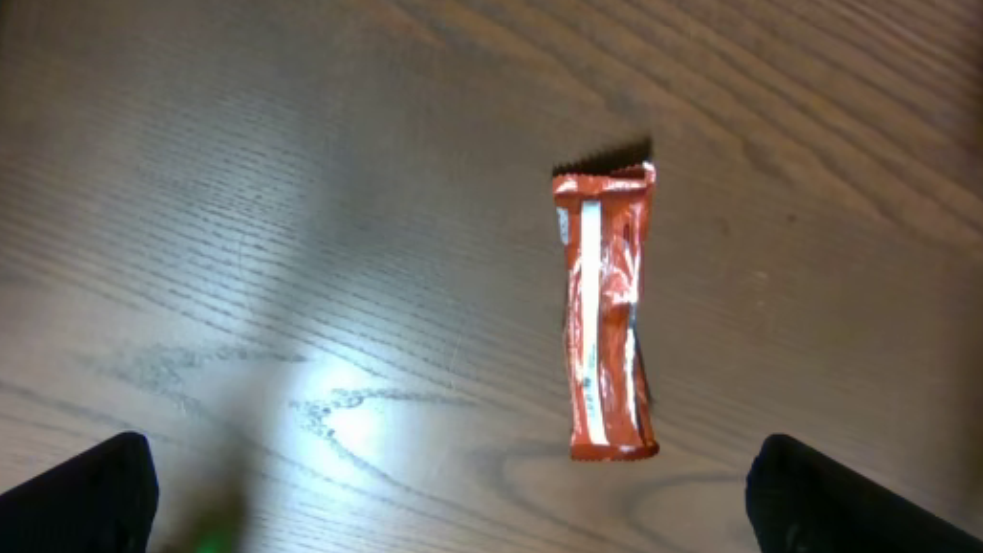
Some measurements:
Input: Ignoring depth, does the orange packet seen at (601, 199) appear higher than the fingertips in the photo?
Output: Yes.
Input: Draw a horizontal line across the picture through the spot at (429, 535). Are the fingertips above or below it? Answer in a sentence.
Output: The fingertips appear above the spot at (429, 535) in the picture.
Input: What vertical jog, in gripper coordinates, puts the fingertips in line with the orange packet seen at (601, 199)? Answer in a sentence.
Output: Move 4.3 centimetres down.
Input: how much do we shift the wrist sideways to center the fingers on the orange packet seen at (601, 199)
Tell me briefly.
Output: Maybe 7.7 centimetres to the right.
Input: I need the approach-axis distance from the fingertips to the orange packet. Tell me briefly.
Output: 22.3 centimetres from the fingertips.
